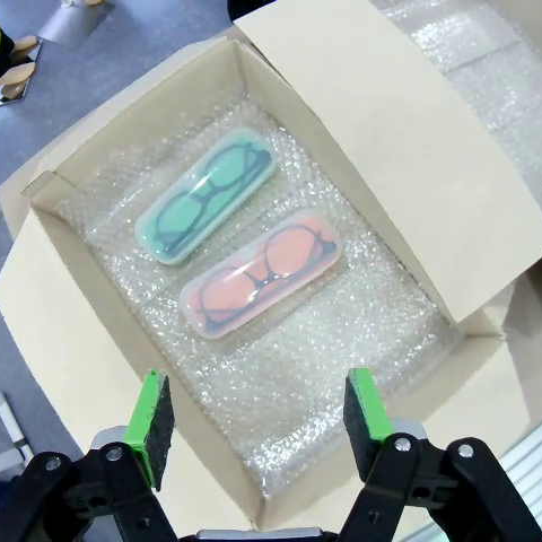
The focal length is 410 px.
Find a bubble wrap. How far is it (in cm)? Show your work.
Pixel: (268, 381)
Edges: (161, 349), (348, 203)
Size in pixels = sqrt((348 - 161)^2 + (349 - 203)^2) = 237 px
Physical size ≈ 24.7 cm
Depth = focal length * physical size / size in pixels = 410 * 24.7 / 237 = 42.7 cm
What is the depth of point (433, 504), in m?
0.092
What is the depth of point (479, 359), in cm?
37.2
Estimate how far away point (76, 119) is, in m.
1.497
